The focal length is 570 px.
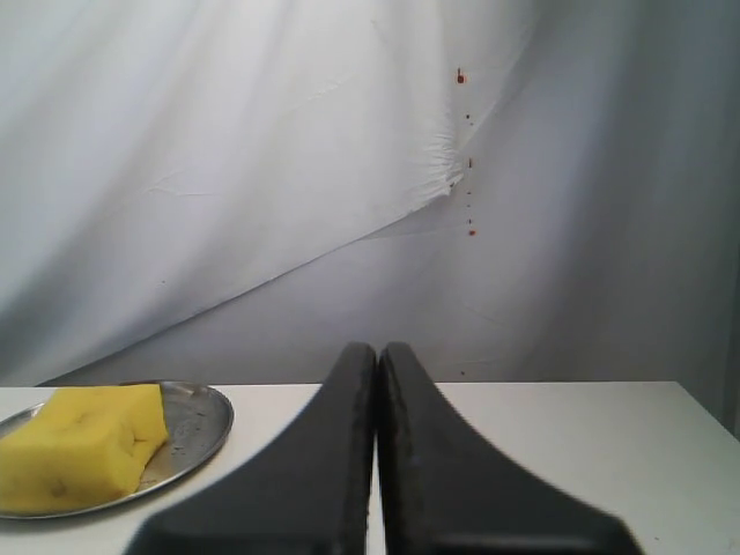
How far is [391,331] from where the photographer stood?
0.941 metres

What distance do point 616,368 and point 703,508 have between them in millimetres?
483

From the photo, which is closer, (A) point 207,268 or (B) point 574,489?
(B) point 574,489

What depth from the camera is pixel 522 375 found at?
949 mm

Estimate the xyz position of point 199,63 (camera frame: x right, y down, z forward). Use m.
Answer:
(-0.242, -0.274, 0.820)

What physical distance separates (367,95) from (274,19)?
16.5cm

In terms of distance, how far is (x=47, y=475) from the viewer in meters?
0.492

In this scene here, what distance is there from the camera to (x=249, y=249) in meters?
0.906

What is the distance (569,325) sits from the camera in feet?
3.040

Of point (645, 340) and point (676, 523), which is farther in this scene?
point (645, 340)

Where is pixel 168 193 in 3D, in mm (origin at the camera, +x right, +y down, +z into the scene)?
(-307, -93, 877)

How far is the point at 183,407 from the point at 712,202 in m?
0.805

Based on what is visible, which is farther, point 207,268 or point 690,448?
point 207,268

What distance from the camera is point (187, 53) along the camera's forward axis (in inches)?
32.13

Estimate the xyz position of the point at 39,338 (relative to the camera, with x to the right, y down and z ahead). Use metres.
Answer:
(-0.529, 0.135, 0.926)

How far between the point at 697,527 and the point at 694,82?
2.050 ft

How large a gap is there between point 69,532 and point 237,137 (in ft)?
1.839

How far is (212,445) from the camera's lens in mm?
582

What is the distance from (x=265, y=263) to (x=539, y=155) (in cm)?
45.6

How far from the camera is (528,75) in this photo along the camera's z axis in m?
0.830

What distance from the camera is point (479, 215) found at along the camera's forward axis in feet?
2.915
